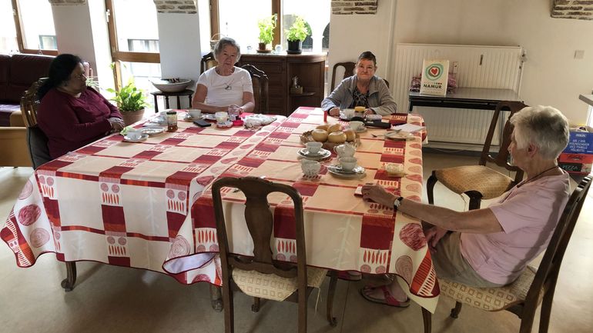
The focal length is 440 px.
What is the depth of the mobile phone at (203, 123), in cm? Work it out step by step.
Edges: (193, 121), (211, 124)
Actual size across the line of sight: about 11.0 cm
Apparent size = sqrt((211 - 193)^2 + (124 - 121)^2) = 18 px
Distance = focal length * actual size / apparent size = 440 * 11.0 / 18 = 268.9 cm
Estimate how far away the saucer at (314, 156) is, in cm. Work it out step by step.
Edges: (298, 153), (331, 154)
Actual size across the line of sight: about 15.5 cm
Apparent size = sqrt((331 - 298)^2 + (154 - 153)^2) = 33 px
Distance = focal length * actual size / apparent size = 440 * 15.5 / 33 = 206.7 cm
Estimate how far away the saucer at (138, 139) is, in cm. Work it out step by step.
Edges: (123, 139), (148, 137)
Actual size across the line of sight: about 13.0 cm
Apparent size = sqrt((148 - 123)^2 + (139 - 137)^2) = 25 px
Distance = focal length * actual size / apparent size = 440 * 13.0 / 25 = 228.8 cm
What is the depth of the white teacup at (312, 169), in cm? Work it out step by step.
Edges: (300, 167), (321, 167)
Actual size across the line of sight: about 8.2 cm
Apparent size = 321 - 300 = 21 px
Distance = focal length * actual size / apparent size = 440 * 8.2 / 21 = 171.8 cm
